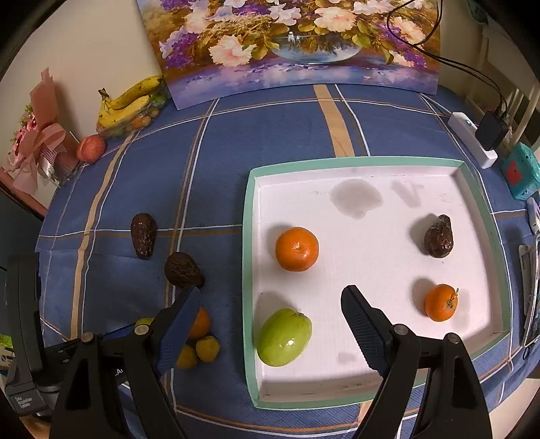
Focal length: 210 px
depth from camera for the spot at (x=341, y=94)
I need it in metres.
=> 0.294 metres
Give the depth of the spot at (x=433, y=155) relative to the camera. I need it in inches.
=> 8.5 inches
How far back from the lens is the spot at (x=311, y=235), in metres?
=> 0.174 metres
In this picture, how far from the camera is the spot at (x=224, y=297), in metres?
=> 0.195 metres
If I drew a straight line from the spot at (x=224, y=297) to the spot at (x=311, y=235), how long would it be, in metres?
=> 0.103 metres
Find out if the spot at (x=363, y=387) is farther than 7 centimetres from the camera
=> Yes
